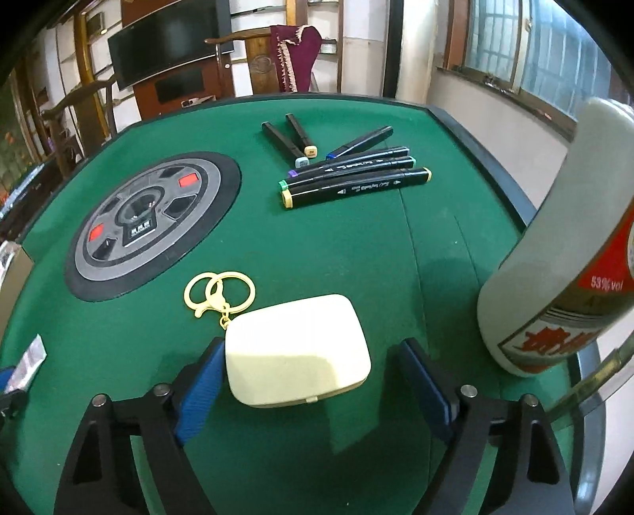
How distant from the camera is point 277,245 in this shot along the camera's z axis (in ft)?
0.545

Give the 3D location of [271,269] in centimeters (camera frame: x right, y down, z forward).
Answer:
(-2.7, -0.3, 15.3)

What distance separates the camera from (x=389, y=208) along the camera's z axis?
0.621 ft

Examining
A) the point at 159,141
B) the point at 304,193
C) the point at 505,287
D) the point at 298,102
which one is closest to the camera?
the point at 505,287

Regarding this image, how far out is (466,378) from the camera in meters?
0.106

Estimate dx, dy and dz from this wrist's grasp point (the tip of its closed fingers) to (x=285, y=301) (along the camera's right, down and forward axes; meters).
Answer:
(-0.017, -0.021, 0.011)

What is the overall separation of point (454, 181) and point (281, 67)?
102.2cm

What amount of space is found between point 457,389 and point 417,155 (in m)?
0.275

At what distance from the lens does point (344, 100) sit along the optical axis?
1.371ft

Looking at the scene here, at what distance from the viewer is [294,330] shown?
106 millimetres

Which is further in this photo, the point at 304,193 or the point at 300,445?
the point at 304,193

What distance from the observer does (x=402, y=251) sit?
6.34 inches

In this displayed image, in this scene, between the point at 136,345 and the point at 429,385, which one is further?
the point at 136,345

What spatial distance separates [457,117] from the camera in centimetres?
115.4

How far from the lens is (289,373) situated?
9.5 cm

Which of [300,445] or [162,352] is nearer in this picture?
[300,445]

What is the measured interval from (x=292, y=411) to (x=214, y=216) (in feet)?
0.520

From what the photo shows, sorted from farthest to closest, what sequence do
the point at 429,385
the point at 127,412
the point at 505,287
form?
the point at 505,287 > the point at 429,385 > the point at 127,412

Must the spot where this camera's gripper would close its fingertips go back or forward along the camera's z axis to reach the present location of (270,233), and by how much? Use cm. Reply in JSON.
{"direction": "forward", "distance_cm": 4.4}

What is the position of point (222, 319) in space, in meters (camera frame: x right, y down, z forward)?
(-0.052, 0.026, 0.131)

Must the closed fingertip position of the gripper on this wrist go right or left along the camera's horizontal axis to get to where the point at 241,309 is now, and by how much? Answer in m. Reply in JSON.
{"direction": "left", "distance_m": 0.041}

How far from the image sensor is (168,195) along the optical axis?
210mm

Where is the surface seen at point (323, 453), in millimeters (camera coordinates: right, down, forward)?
(5, 83, 90)

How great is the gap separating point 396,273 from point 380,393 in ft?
0.251

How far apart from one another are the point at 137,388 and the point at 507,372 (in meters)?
0.222

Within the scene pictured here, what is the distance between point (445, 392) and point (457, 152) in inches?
13.48

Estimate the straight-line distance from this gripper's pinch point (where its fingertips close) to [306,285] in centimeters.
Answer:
3.5
